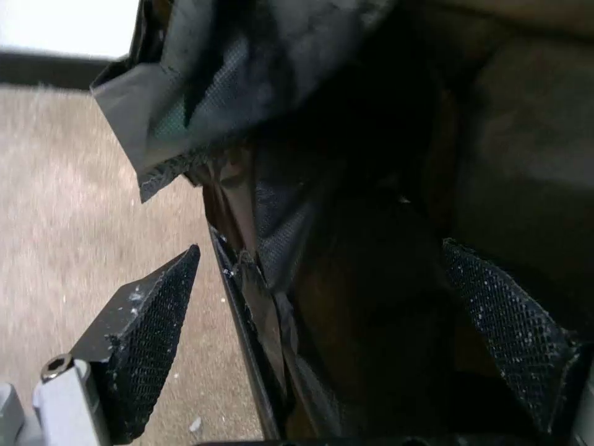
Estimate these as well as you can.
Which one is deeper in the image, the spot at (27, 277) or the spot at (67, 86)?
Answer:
spot at (67, 86)
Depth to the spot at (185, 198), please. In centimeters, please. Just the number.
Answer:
46.3
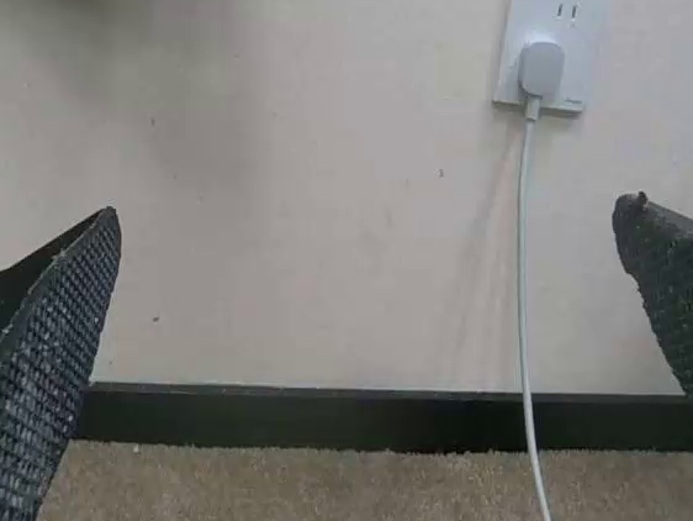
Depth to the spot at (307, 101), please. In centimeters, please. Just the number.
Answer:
53.6
